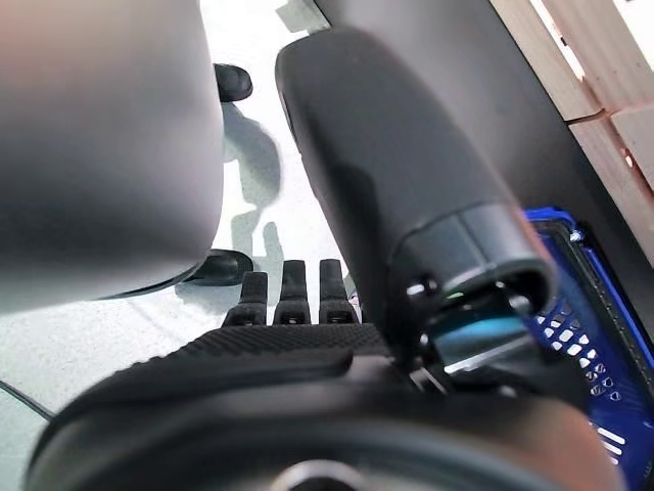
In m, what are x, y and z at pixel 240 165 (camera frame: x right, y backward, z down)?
(-0.158, -0.581, -0.135)

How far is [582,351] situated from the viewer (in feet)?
1.484

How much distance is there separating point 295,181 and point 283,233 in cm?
10.5

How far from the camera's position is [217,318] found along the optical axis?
55.7 centimetres

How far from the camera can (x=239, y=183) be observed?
0.579 meters

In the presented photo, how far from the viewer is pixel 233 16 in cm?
59.4

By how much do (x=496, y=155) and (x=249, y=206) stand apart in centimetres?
41.2

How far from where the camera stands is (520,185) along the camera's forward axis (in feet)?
1.452

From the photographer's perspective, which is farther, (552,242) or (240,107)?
(240,107)

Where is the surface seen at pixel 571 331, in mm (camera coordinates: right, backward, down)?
(355, -449, 137)

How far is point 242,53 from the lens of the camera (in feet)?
1.950

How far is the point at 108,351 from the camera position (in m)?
0.518

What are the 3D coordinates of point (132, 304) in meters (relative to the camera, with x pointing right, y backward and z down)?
(-0.329, -0.529, 0.114)

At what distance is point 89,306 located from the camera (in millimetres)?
517

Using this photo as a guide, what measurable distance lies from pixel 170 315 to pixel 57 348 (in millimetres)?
178

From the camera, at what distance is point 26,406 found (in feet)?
1.610

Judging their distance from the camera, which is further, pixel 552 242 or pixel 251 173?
pixel 251 173

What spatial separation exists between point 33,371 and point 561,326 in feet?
2.712

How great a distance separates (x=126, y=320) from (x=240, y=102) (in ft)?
1.437

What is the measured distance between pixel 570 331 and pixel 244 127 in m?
0.628
